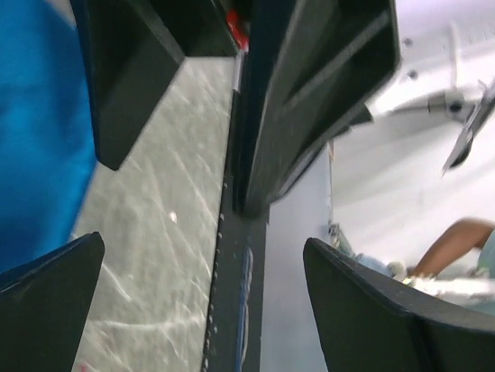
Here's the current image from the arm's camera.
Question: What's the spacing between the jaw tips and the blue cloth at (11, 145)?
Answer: About 0.111m

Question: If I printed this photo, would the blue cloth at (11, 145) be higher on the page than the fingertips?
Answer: Yes

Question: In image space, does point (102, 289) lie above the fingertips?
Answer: No

